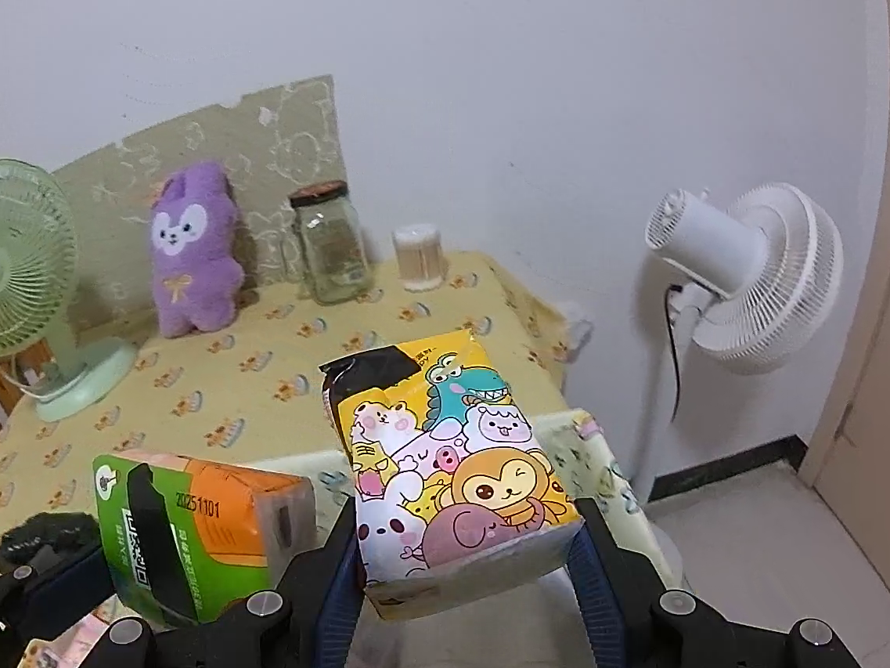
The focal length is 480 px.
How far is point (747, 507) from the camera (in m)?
1.089
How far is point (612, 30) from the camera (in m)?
0.519
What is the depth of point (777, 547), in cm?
97.7
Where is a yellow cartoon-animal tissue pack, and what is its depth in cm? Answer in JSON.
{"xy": [463, 508], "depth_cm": 10.2}
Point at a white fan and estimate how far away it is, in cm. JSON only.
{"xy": [762, 265], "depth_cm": 53.7}
